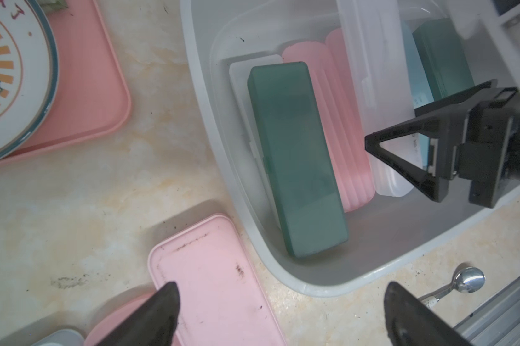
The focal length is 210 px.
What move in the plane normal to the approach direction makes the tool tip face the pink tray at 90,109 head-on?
Left by 19.9 centimetres, up by 3.8 centimetres
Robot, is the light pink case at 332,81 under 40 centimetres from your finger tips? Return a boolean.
True
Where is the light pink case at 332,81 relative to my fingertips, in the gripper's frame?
Right by 7.7 centimetres, up by 5.6 centimetres, forward by 23.8 centimetres
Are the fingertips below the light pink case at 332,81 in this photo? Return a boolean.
True
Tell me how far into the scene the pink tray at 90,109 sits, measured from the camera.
22.8 centimetres
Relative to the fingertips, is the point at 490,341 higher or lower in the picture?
Lower
